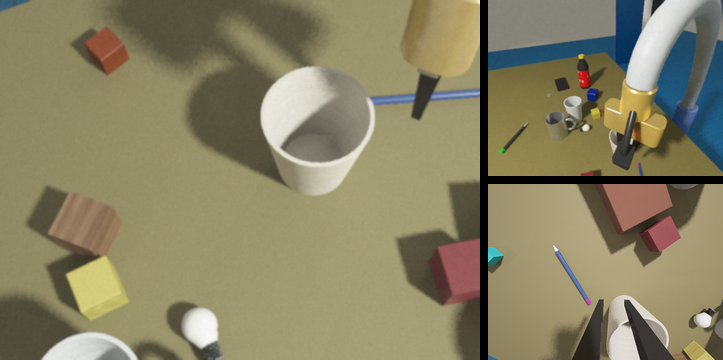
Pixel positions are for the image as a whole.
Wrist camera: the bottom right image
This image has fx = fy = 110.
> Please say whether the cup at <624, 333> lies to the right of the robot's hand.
yep
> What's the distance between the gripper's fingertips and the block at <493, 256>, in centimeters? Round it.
roughly 20 cm
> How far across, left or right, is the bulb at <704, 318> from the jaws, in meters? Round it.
right by 0.19 m
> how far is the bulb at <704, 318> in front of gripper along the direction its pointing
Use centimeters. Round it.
roughly 9 cm
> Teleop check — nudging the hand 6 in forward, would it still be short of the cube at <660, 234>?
nope
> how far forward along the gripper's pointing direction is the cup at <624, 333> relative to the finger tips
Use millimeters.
roughly 61 mm
